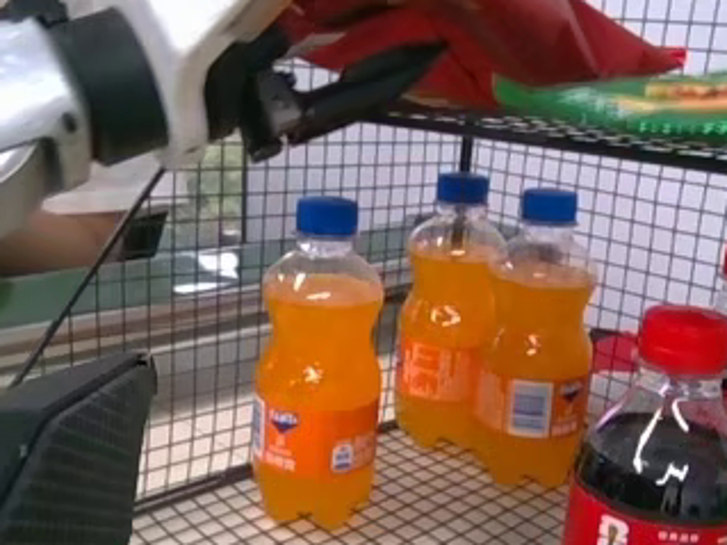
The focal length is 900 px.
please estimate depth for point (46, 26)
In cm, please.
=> ~26.5 centimetres
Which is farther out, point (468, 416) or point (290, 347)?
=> point (468, 416)
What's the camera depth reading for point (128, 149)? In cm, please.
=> ~27.0 centimetres
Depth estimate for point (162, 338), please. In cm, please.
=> ~57.1 centimetres
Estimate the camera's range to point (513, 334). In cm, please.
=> ~49.9 centimetres
